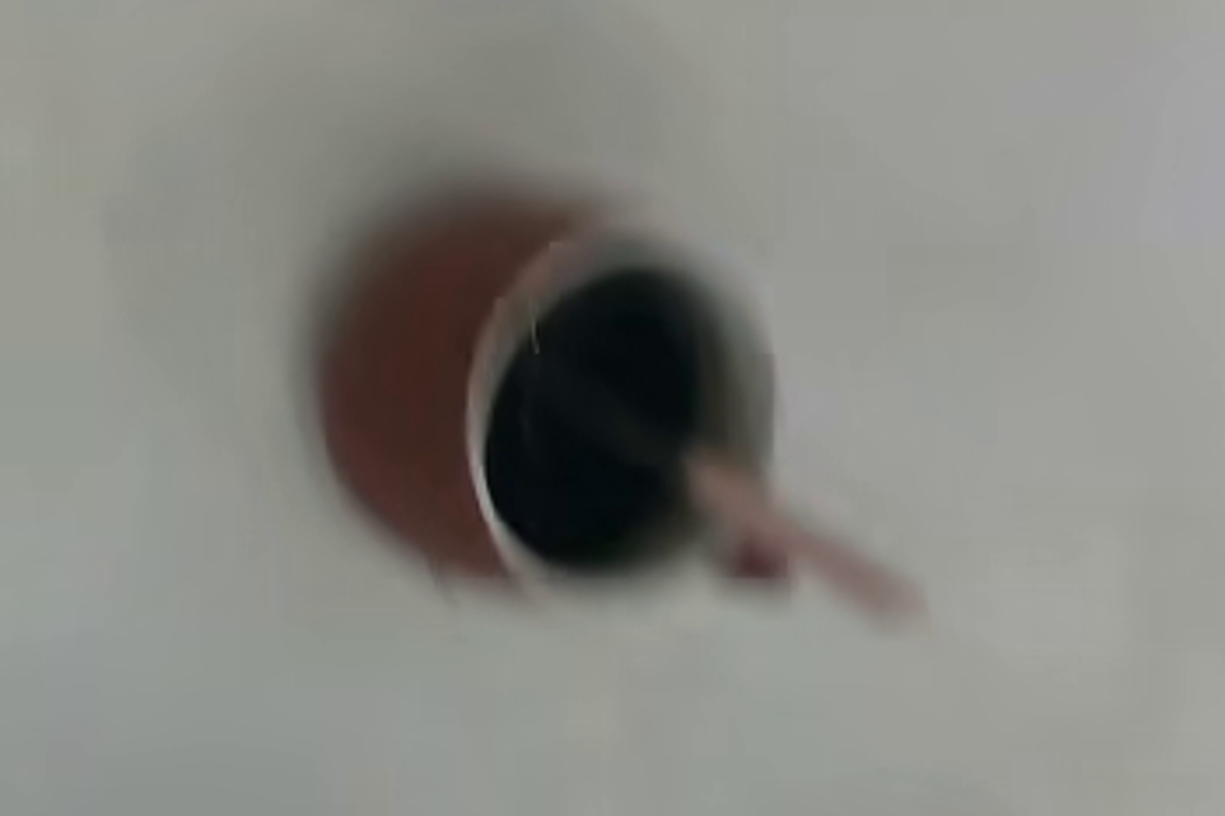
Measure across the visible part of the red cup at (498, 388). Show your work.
Actual size ≈ 11.3 cm
Endpoints: (320, 388), (768, 388)
Apparent size = 768 - 320 = 448 px
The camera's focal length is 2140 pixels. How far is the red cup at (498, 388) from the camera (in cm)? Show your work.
Distance from the camera = focal length · actual size / apparent size = 2140 · 11.3 / 448 = 54.0 cm
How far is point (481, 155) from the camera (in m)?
0.565
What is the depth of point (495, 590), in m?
0.592
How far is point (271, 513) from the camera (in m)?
0.562
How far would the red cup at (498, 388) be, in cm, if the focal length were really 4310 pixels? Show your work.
Distance from the camera = focal length · actual size / apparent size = 4310 · 11.3 / 448 = 108.7 cm
